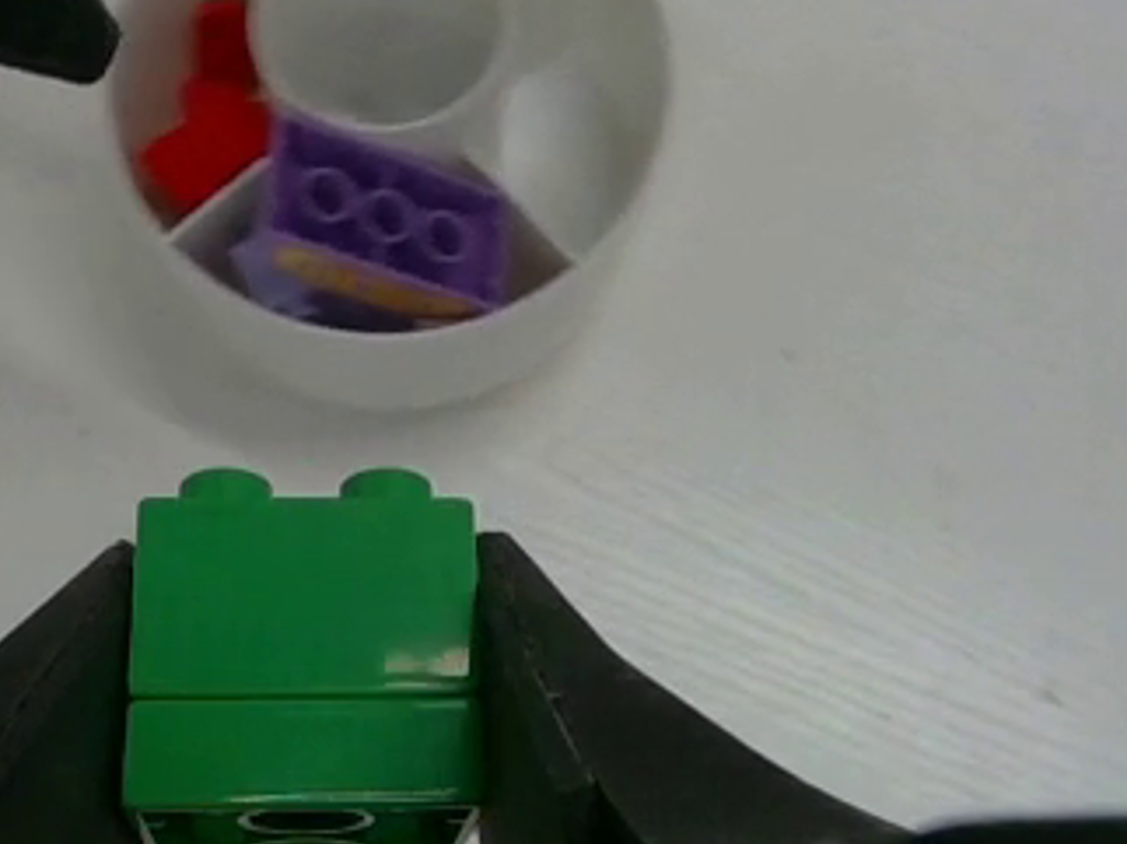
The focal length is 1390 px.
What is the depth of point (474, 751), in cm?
12.5
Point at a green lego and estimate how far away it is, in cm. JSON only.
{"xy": [306, 712], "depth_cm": 12.6}
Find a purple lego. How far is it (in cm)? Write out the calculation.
Location: (376, 232)
Endpoints: (263, 207), (505, 278)
Size in the image = √((505 − 263)² + (278 − 207)²) = 252 px
Real size ≈ 6.2 cm
Distance = focal length × real size ÷ size in the image = 1390 × 6.2 ÷ 252 = 34.2 cm
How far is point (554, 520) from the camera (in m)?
0.42
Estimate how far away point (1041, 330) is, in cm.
42.5
